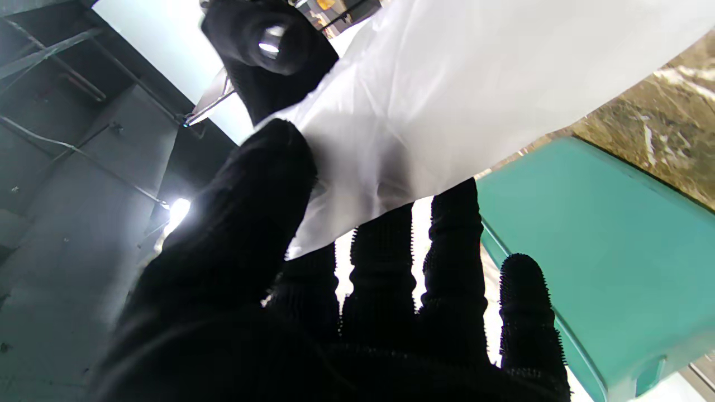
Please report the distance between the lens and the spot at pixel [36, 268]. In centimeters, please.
198.2 centimeters
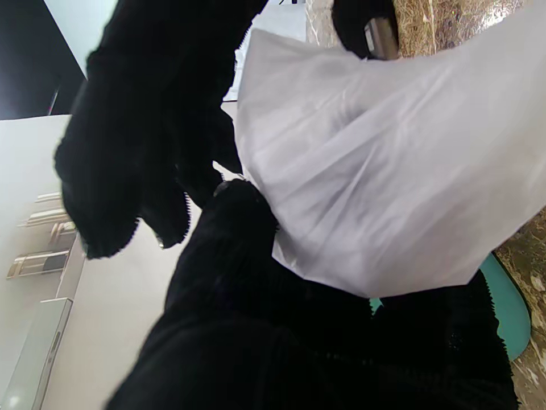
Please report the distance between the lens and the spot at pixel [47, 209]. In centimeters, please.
91.5 centimeters
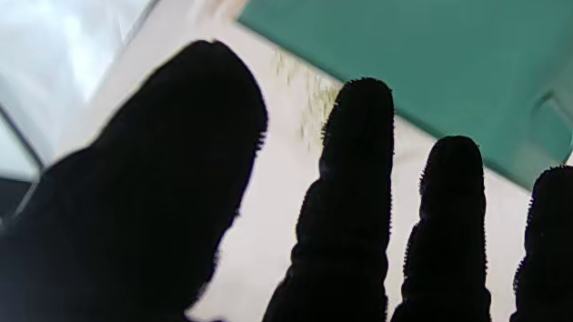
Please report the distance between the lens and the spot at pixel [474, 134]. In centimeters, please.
23.5 centimeters
